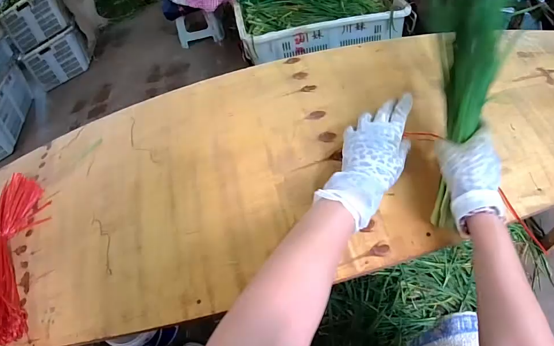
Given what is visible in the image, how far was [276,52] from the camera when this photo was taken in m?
1.328

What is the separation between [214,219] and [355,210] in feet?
0.699

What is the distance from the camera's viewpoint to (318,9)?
1.451 metres

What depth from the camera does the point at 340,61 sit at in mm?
663

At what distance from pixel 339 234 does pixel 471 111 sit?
0.775 feet

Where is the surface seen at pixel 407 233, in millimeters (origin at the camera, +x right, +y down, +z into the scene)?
(166, 77, 427)

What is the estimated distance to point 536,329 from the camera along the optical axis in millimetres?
239

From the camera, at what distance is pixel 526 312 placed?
0.250m

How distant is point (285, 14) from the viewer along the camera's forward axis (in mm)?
1469

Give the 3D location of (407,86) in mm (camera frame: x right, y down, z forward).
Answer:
(227, -159, 590)

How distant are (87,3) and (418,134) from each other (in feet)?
9.375

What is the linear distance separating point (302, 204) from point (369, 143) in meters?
0.124

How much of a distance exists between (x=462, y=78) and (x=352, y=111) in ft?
0.671

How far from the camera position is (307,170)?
512mm

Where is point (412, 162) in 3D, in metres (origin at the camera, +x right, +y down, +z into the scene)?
(0.198, -0.018, 0.494)

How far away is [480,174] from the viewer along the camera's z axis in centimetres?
34.6

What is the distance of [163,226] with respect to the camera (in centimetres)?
49.7
